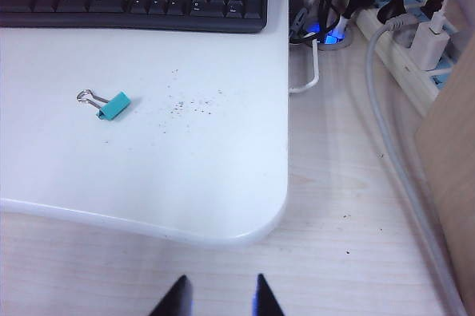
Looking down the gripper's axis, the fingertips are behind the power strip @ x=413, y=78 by 0.321 m.
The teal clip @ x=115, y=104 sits 0.251 m from the gripper's fingertips.
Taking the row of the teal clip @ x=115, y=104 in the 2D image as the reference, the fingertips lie below it.
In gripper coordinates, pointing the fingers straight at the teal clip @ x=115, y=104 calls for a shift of 0.118 m left and 0.056 m down.
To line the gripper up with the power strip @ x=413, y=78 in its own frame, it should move 0.173 m right and 0.073 m down.
